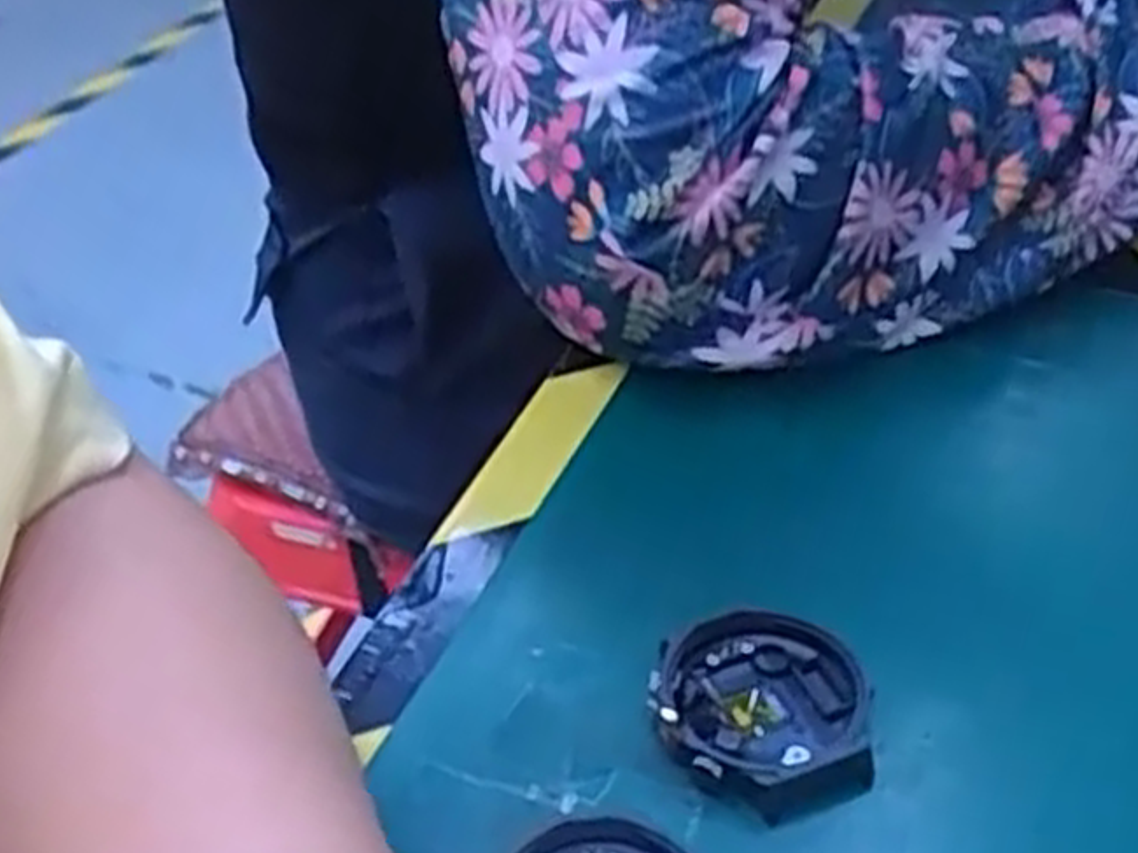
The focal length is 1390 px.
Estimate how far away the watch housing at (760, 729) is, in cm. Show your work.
Endpoints: (650, 713), (871, 713)
Actual size ~ 5.1 cm
Apparent size = 871 - 650 = 221 px
Depth = focal length * actual size / apparent size = 1390 * 5.1 / 221 = 32.1 cm
